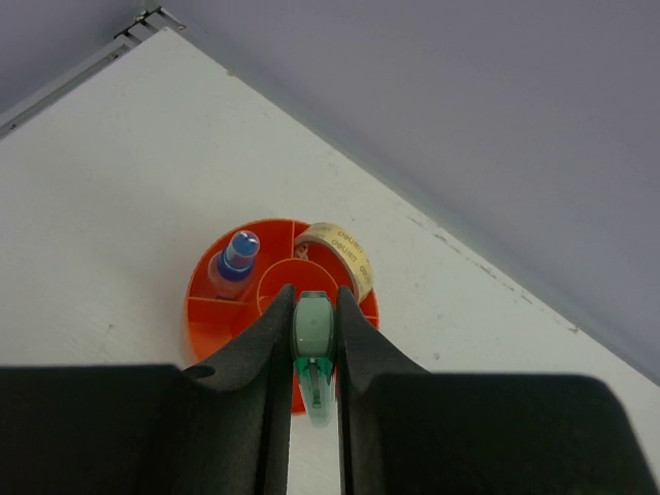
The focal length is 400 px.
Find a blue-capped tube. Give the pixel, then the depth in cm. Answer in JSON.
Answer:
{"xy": [237, 257], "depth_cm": 23.7}

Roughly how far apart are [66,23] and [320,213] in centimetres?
32.1

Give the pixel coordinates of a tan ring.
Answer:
(340, 251)

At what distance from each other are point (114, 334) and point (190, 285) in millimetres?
109

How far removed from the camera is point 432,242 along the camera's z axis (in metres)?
0.509

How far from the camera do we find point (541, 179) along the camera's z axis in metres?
0.442

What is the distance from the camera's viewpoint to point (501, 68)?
372mm

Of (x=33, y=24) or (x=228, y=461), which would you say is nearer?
(x=228, y=461)

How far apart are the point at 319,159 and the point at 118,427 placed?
1.545ft

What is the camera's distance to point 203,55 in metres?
0.481

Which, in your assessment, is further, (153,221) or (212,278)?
(153,221)

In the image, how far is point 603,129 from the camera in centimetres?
37.4

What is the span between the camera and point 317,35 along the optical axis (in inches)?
16.83

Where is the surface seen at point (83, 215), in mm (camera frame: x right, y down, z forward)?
(-227, -32, 356)

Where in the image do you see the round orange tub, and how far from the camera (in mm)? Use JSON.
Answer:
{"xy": [211, 310], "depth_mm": 290}

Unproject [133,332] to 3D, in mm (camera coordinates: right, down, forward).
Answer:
(-171, 69, 336)

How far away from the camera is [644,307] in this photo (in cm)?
51.9

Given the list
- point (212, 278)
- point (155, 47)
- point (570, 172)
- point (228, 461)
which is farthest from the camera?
point (155, 47)

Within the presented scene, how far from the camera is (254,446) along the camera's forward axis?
75mm

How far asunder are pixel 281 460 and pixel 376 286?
1.124 feet
